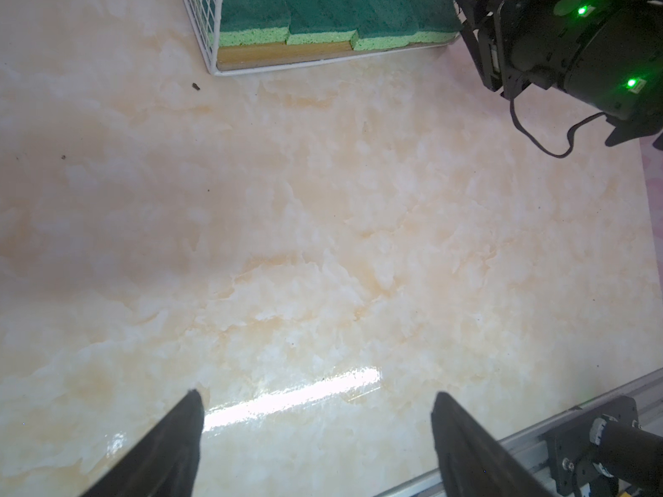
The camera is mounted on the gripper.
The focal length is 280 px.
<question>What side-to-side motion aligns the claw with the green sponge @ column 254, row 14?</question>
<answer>2.0 inches to the left</answer>
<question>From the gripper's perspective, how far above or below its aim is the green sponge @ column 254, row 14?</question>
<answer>5.5 inches up</answer>
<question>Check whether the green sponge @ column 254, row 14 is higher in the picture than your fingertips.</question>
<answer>yes</answer>
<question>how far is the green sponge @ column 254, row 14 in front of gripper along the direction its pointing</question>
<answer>approximately 8.5 inches</answer>
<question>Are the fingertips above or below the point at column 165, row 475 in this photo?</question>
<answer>above</answer>
